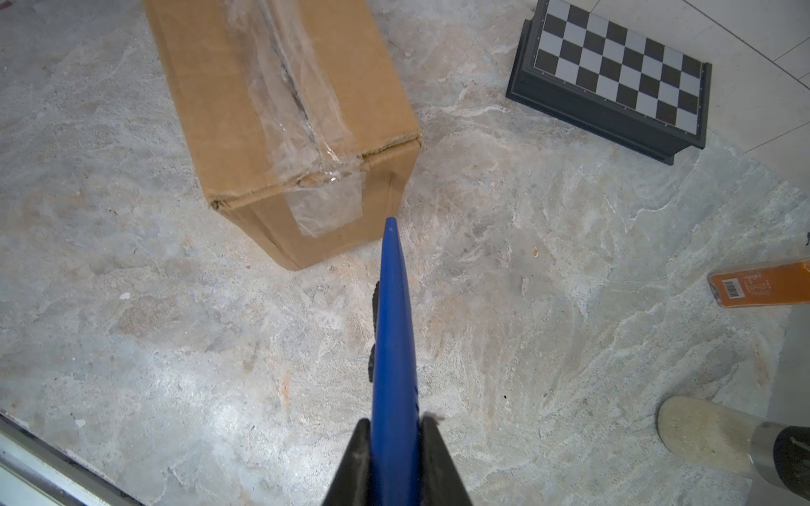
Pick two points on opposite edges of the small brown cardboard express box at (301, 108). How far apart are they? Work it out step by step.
Actual span ~ 12.5 cm
Opposite edges: (188, 145), (398, 77)
Span in pixels = sqrt((398 - 188)**2 + (145 - 77)**2) = 221 px
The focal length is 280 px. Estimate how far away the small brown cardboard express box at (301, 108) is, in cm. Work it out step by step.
Depth = focal length * actual span / span in pixels = 280 * 12.5 / 221 = 15.8 cm
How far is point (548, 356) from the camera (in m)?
0.324
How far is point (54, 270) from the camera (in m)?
0.278
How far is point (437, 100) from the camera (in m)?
0.363
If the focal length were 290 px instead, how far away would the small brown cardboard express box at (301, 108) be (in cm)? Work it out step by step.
Depth = focal length * actual span / span in pixels = 290 * 12.5 / 221 = 16.4 cm
